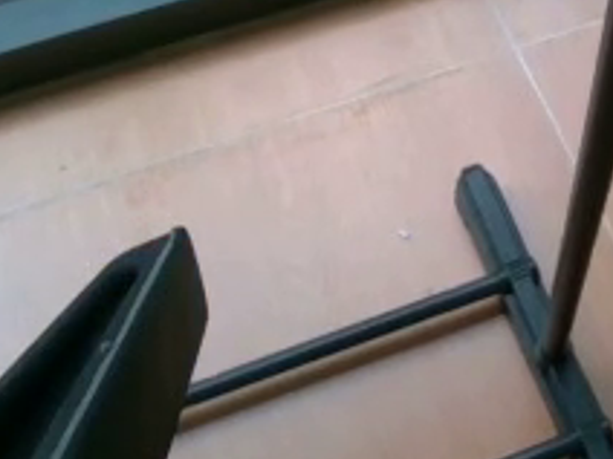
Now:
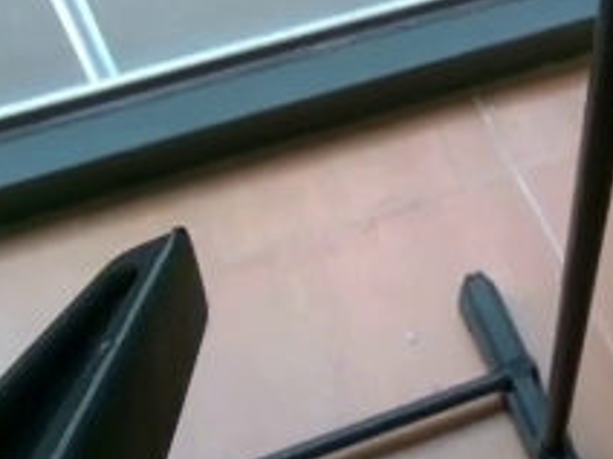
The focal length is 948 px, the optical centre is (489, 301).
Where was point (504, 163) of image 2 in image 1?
[505, 41]
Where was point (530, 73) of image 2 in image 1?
out of view
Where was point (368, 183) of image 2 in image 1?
[352, 70]
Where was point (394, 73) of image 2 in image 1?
out of view
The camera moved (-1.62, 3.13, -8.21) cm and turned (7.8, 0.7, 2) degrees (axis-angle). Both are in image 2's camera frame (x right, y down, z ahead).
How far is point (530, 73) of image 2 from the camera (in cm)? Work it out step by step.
Match in image 1: out of view, so can't triangulate
Estimated depth ≈ 95.1 cm
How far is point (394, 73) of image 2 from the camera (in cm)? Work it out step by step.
Match in image 1: out of view, so can't triangulate
Estimated depth ≈ 89.5 cm
